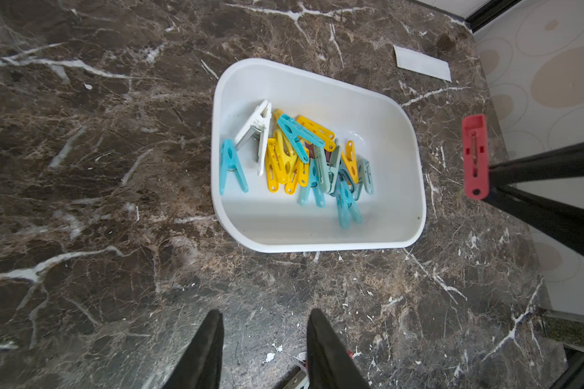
In the camera view, is neither 'the gripper is left of the red clothespin' nor 'the red clothespin is right of the gripper' false?
yes
Would cropping away the right half of the photo leave the red clothespin in it?
no
